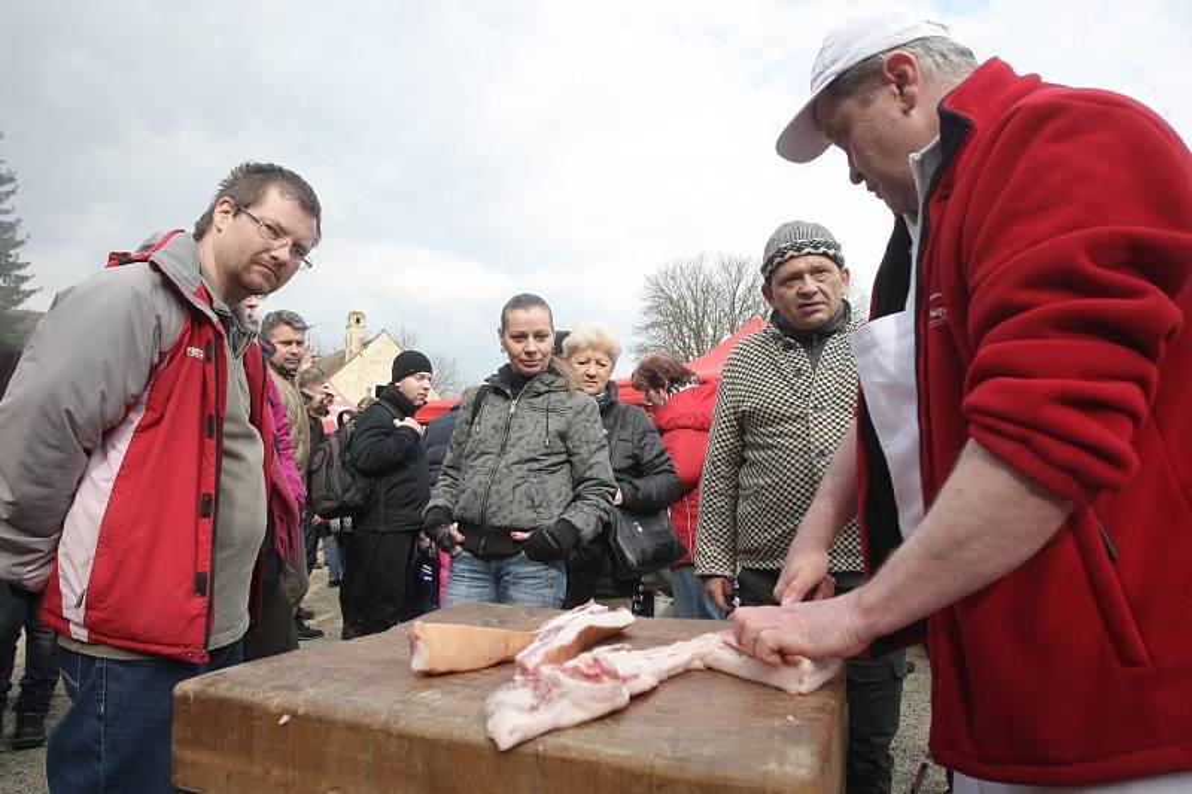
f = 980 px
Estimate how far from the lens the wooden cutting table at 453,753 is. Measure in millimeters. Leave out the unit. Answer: 1078
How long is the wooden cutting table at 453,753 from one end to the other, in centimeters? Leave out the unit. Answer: 77.0
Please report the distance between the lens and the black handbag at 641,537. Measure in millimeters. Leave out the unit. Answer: 2938
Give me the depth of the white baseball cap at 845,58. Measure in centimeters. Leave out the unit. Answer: 123.1
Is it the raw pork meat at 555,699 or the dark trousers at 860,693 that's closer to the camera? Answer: raw pork meat
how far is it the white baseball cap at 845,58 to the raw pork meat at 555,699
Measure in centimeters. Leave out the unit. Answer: 85.8
